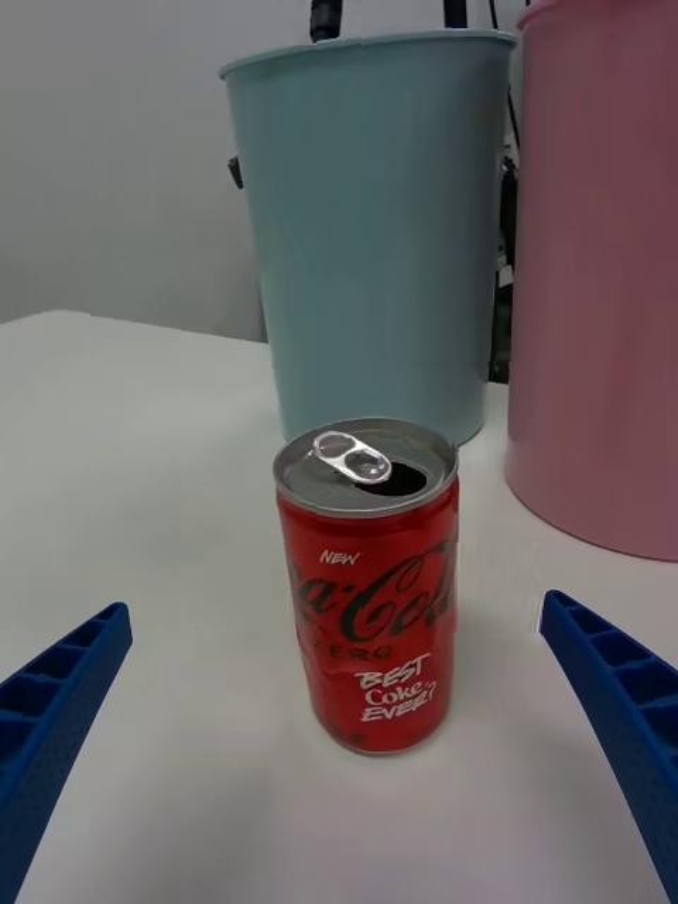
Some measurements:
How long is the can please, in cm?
Best guess, 10.9 centimeters.
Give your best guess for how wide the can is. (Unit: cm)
Somewhere near 4.8 centimeters.
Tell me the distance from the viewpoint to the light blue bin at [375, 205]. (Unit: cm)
Close to 27.6 centimeters.
